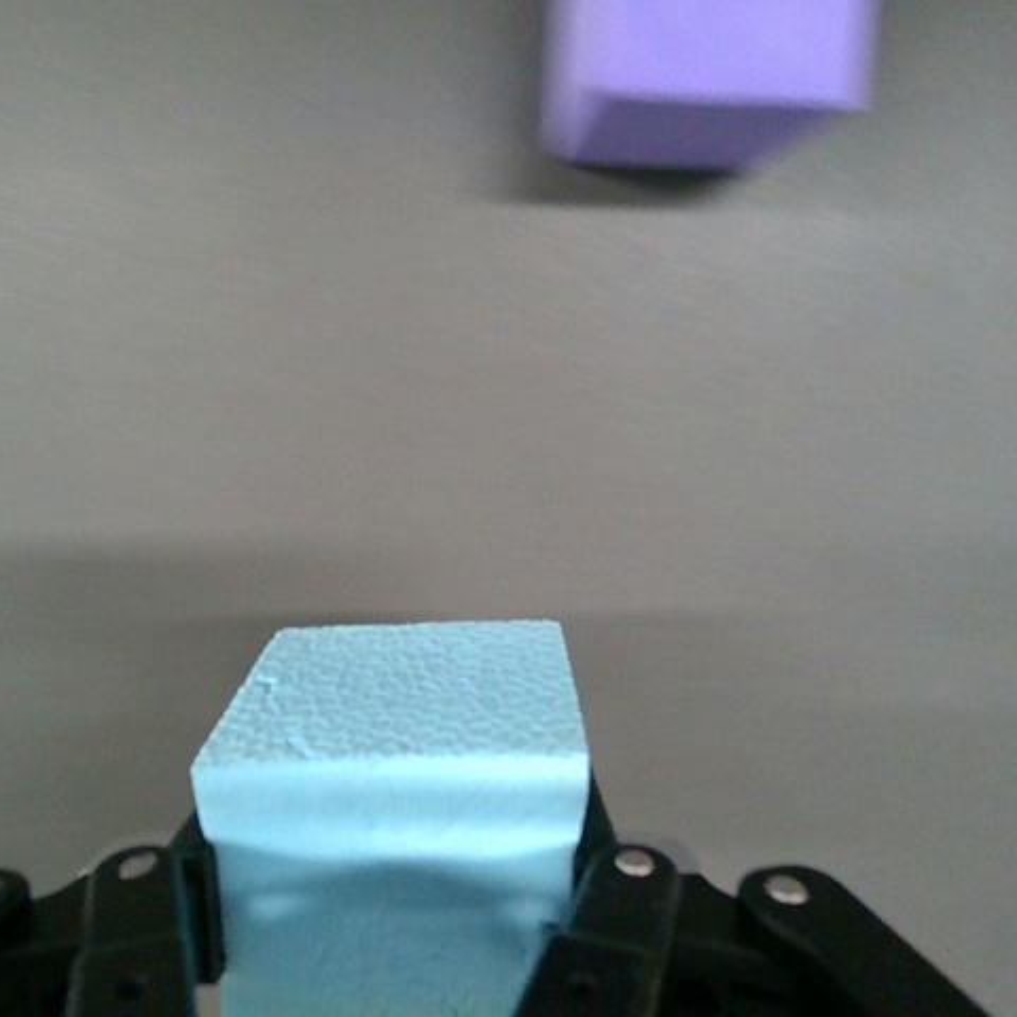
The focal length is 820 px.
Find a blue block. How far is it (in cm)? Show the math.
Location: (390, 774)
Edges: (200, 818), (581, 818)
Apparent span = 581 − 200 = 381 px
Physical span ≈ 5.8 cm
Distance = focal length × physical span / apparent span = 820 × 5.8 / 381 = 12.5 cm
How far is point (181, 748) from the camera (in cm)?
27.4
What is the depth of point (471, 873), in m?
0.12
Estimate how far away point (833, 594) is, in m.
0.27
